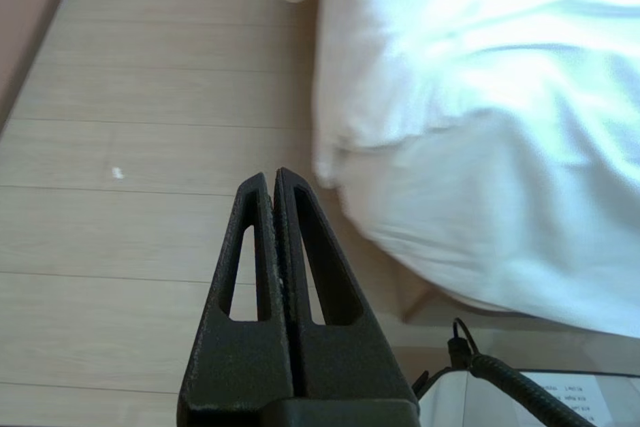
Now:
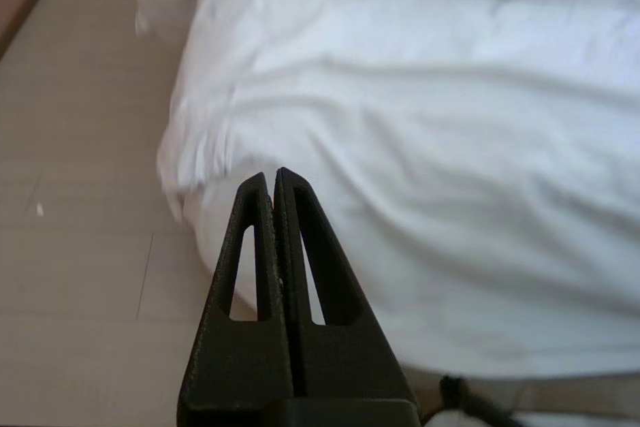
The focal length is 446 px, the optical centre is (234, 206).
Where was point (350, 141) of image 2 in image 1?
[591, 91]
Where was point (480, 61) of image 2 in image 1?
out of view
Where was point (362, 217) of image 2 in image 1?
[587, 173]
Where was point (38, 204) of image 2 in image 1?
[115, 165]
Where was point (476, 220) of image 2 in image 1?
out of view
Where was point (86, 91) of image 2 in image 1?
[147, 48]
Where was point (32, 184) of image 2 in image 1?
[105, 145]
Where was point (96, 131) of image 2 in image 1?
[163, 89]
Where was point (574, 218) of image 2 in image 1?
out of view
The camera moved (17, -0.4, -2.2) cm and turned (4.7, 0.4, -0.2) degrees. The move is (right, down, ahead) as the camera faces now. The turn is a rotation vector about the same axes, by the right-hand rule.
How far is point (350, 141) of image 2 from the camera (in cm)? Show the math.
Same point in image 1: (591, 91)
Lens distortion: small
Corrected for the turn = (591, 91) rotated by (-4.7, -0.4, 0.2) degrees = (580, 131)
Shift in x = 580 − 350 = 230 px
Pixels from centre = 580 − 234 = 346 px
Depth = (focal length × move right − pixels from centre × move ahead) ÷ shift = (446 × 17 − 346 × (-2.2)) ÷ 230 = (7582 − (-761.2)) ÷ 230 = 8343.2 ÷ 230 = 36.3 cm
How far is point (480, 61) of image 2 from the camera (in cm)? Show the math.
Same point in image 1: out of view, so can't triangulate
Depth ≈ 36.4 cm
